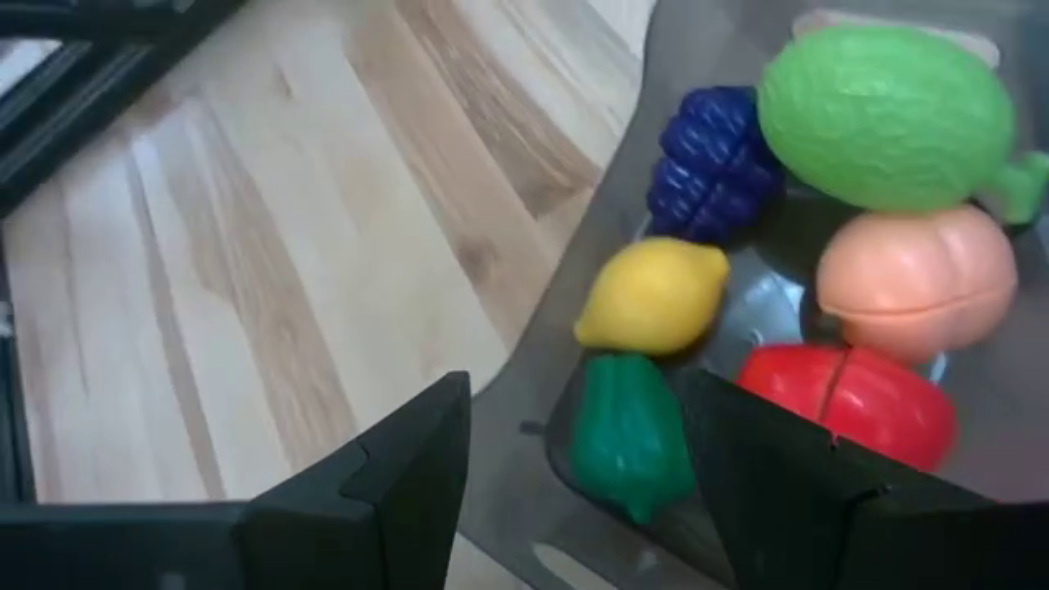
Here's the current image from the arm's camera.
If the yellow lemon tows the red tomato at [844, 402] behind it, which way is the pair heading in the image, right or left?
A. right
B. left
B.
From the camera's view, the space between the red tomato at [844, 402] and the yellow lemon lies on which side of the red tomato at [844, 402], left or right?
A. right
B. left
B.
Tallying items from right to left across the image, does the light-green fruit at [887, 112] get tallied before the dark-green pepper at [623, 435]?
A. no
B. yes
B.
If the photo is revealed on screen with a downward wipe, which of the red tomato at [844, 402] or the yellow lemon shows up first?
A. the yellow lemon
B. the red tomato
A.
